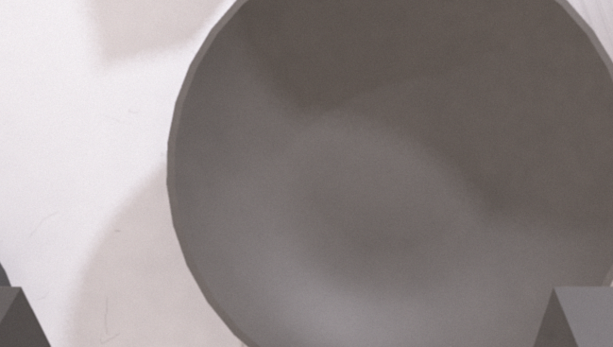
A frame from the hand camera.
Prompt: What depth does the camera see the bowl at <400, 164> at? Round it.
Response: 24 cm

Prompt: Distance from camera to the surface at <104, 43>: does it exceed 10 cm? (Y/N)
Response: Y

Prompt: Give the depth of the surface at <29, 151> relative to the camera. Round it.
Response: 25 cm

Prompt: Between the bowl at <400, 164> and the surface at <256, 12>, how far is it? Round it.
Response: 9 cm

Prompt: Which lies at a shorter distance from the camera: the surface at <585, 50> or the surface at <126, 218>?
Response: The surface at <585, 50>

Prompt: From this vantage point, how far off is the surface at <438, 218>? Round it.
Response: 24 cm

